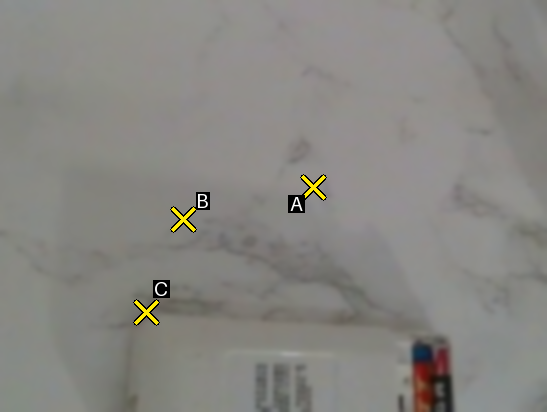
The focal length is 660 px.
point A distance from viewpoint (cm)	26.6
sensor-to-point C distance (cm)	22.5
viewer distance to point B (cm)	23.8
